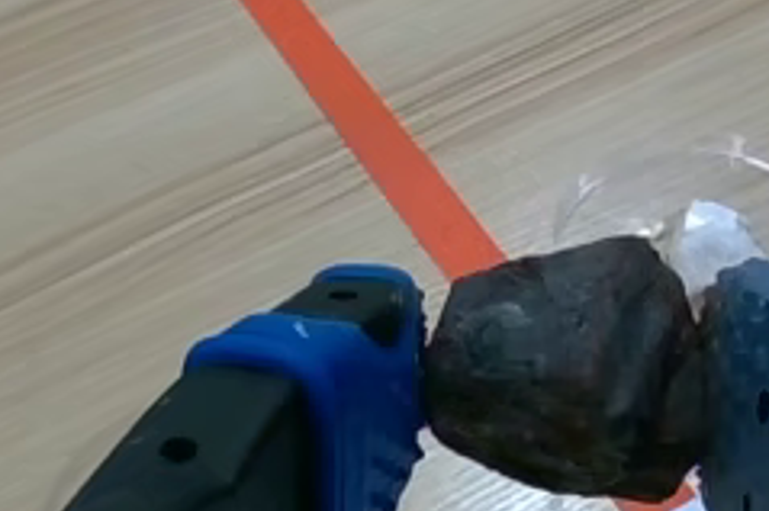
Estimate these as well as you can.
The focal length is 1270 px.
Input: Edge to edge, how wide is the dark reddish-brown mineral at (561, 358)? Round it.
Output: 1 inch
